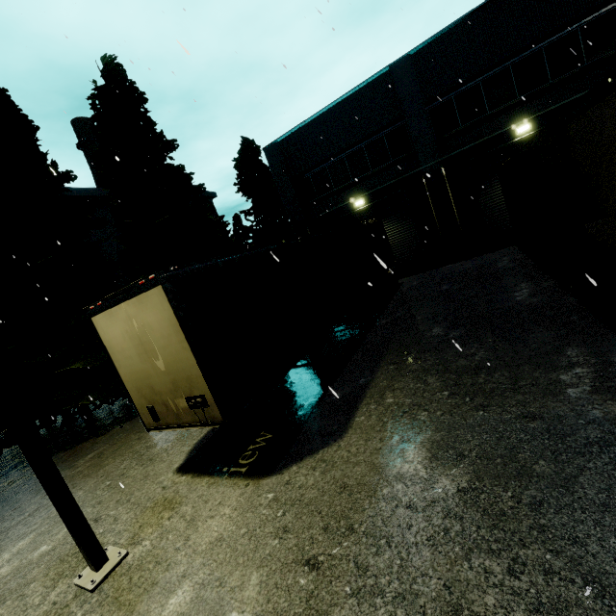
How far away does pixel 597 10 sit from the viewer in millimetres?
11680

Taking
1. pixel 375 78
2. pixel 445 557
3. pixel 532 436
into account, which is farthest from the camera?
pixel 375 78

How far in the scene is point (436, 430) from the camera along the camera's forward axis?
14.9 feet

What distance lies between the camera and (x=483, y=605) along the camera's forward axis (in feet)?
7.96

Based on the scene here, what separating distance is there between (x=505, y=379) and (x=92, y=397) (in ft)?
40.6

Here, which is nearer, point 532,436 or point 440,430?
point 532,436

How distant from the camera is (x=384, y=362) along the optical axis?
7.53 m

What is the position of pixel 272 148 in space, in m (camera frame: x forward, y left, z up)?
(18.53, 2.11, 9.58)

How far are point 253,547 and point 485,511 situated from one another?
269cm

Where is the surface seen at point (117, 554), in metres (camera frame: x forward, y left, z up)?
(4.41, 2.72, -3.54)

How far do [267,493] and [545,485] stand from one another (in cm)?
350

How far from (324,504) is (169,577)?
2.09 m

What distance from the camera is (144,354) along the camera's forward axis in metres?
5.10

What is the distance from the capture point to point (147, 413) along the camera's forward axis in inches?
221

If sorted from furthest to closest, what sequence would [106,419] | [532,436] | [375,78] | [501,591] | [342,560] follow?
[375,78] → [106,419] → [532,436] → [342,560] → [501,591]

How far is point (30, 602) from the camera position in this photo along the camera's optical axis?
4285 millimetres

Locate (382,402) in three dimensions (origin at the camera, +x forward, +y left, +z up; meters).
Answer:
(5.81, -1.41, -1.79)

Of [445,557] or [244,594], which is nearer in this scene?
[445,557]

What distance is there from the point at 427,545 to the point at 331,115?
18.8m

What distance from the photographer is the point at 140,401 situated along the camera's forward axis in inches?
221

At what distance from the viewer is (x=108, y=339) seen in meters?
5.43

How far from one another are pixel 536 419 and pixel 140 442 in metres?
9.12
